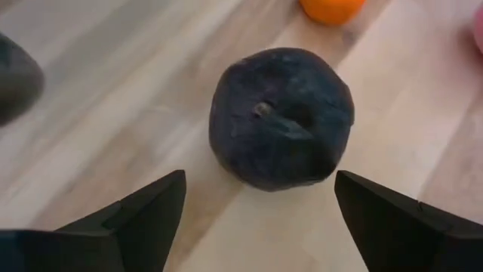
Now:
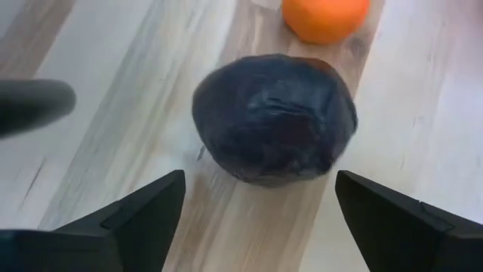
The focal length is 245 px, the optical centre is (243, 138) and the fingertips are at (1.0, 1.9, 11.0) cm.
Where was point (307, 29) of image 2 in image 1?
[314, 6]
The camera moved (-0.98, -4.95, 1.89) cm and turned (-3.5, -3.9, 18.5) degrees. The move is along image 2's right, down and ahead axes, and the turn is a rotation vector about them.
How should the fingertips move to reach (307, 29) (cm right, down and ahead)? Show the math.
In image 1: (314, 6)
Lens distortion: small
With the camera's turn undone = (314, 6) rotated by (3.5, 3.9, -18.5) degrees = (284, -36)
Parallax in y = -36 - 29 = -65 px
Pixels from centre = -36 - 138 = -174 px
Depth = (focal length * move down - pixels from centre * move ahead) / parallax = (245 * (-4.95) - (-174) * 1.89) / (-65) = (-1212.75 - (-328.86)) / (-65) = -883.89 / (-65) = 13.6 cm
Right of the camera = (x - centre x) * depth / focal length = (307 - 243) * 13.6 / 245 = 3.6 cm
Down from the camera = (y - centre y) * depth / focal length = (29 - 138) * 13.6 / 245 = -6.1 cm
From the fingertips = (right, down, depth) - fingertips = (3.6, -6.1, 13.6) - (1.0, 1.9, 11.0) = (2.6, -8.0, 2.6) cm
Would closing now pinch that exact spot? no
